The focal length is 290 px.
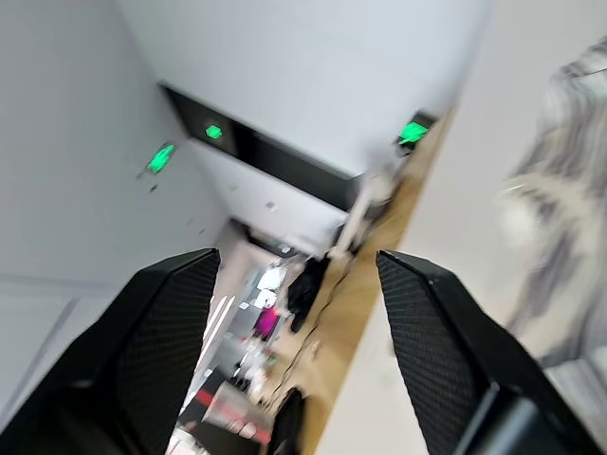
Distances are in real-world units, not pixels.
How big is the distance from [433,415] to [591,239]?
0.17 metres

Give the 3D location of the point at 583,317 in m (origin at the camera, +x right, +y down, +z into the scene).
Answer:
(0.147, 0.039, 0.150)

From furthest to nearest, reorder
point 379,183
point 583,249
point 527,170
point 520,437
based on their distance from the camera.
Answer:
point 379,183, point 527,170, point 583,249, point 520,437

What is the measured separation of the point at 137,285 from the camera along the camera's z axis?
0.07m

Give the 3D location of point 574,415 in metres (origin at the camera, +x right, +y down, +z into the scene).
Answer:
(0.040, 0.026, 0.042)

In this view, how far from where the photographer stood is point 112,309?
63mm

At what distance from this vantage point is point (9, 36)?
130.5 centimetres

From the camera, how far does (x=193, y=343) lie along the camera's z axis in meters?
0.08

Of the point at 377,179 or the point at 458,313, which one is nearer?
the point at 458,313

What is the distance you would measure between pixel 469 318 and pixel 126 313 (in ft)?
0.24

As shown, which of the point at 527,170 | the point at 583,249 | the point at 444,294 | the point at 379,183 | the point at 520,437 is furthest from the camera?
the point at 379,183

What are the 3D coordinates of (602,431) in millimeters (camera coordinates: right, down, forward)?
(128, 81, 118)

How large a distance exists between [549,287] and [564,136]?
13.8cm

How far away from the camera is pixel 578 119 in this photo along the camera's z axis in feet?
0.73

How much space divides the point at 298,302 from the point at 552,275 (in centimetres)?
118.5

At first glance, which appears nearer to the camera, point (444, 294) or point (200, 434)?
point (444, 294)

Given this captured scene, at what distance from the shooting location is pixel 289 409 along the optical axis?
57.7cm

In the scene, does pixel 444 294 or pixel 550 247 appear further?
pixel 550 247

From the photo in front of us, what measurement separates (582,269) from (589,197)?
5.2 cm

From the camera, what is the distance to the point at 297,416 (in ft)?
1.75

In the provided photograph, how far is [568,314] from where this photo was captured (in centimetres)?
15.9

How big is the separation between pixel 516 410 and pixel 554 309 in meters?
0.17

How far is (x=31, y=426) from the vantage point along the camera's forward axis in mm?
42
